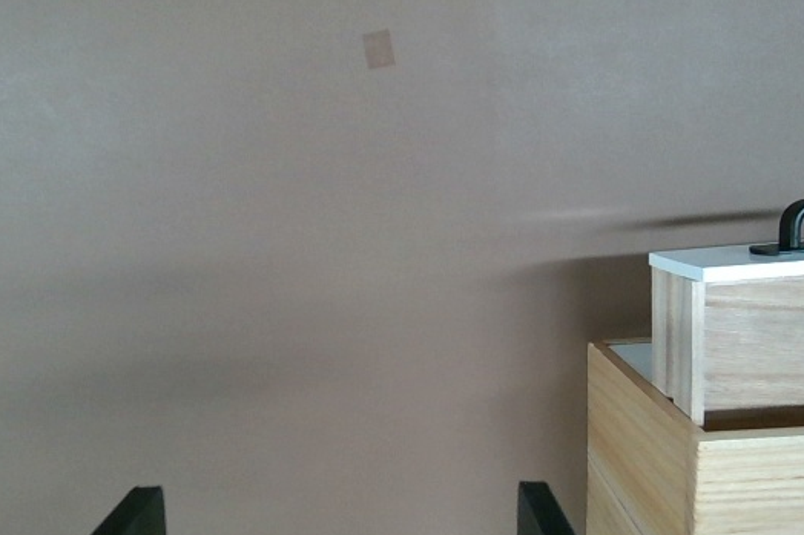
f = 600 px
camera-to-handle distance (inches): 15.1
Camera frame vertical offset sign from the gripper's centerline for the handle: up
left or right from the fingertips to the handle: right
